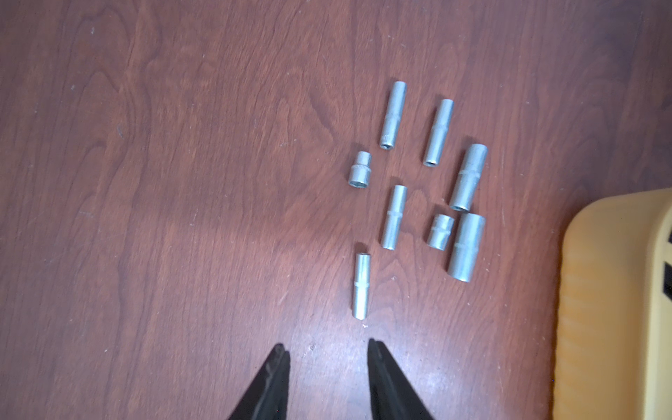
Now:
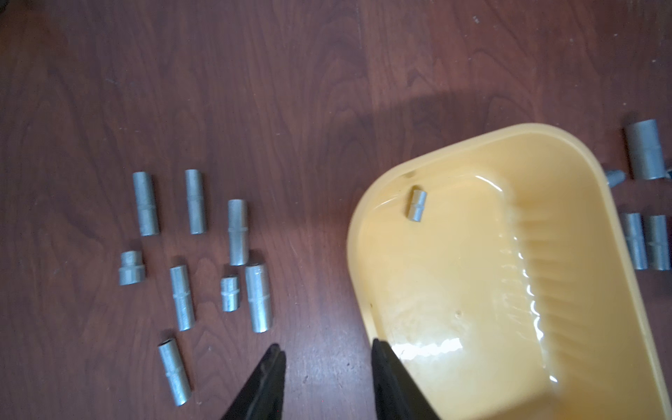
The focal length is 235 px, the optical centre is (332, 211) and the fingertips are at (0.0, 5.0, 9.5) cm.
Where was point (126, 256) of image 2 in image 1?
[363, 156]
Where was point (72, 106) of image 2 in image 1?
out of view
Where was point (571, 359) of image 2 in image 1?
out of view
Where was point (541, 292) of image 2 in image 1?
out of view
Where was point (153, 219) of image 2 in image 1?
[396, 132]
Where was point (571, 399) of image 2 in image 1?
out of view
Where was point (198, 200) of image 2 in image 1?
[444, 132]
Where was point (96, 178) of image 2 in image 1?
[350, 72]
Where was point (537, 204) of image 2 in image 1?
out of view
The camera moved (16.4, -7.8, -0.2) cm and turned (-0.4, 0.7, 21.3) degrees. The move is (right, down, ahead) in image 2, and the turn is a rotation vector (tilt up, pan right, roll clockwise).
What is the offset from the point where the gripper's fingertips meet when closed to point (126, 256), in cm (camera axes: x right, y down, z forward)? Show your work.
In image 1: (363, 156)
Lens distortion: small
Without the rotation = (363, 156) rotated by (0.4, -0.7, -21.3) degrees = (338, 147)
Parallax in x = 338 - 126 = 212 px
Pixels from centre = 338 - 332 = 6 px
Depth = (focal length · move right - pixels from centre · move ahead) / parallax = (235 · 16.4 - 6 · (-0.2)) / 212 = (3854 - (-1.2)) / 212 = 3855.2 / 212 = 18.2 cm
Right of the camera ≈ -16.0 cm
Down from the camera ≈ 3.2 cm
Offset = (right, down, depth) - fingertips = (-16.0, 3.2, 18.2) - (0.0, 5.0, 9.5) = (-16.0, -1.8, 8.7) cm
Between the fingers? no
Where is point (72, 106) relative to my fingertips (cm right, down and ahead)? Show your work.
In image 1: out of view, so can't triangulate
Estimated depth ≈ 18.9 cm
Right of the camera ≈ -21.0 cm
Down from the camera ≈ -8.0 cm
Offset = (right, down, depth) - fingertips = (-21.0, -8.0, 18.9) - (0.0, 5.0, 9.5) = (-21.0, -13.0, 9.4) cm
Between the fingers? no
